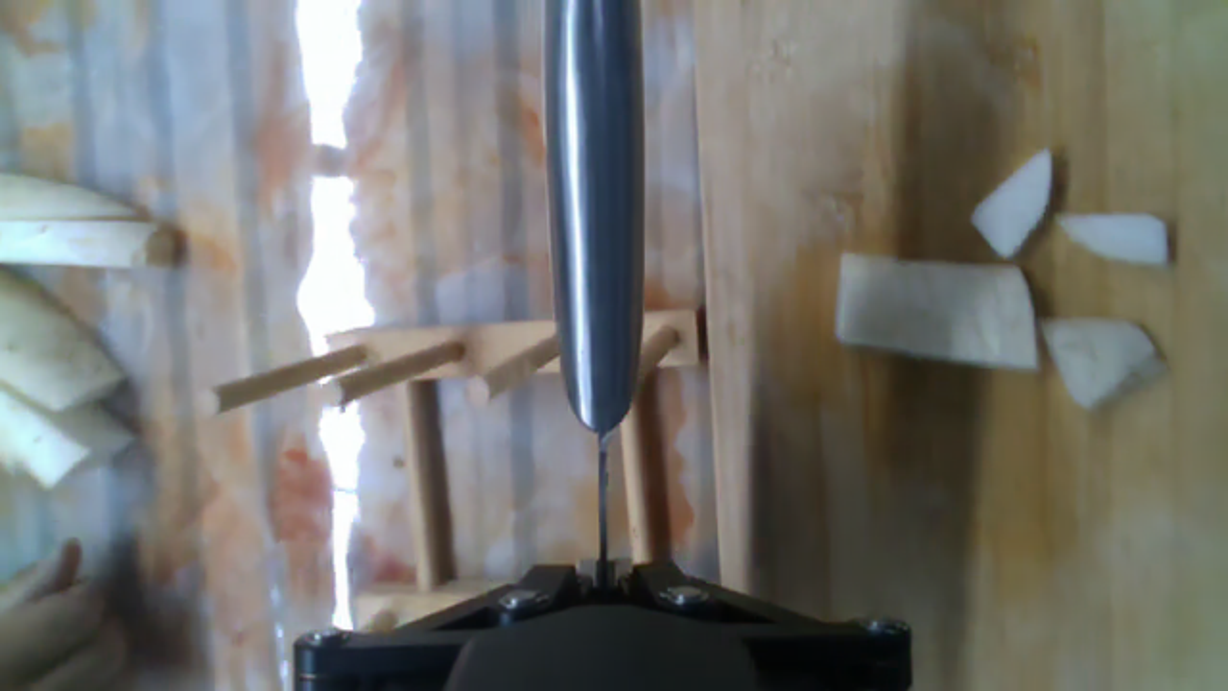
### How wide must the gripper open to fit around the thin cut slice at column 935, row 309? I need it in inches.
1.3 inches.

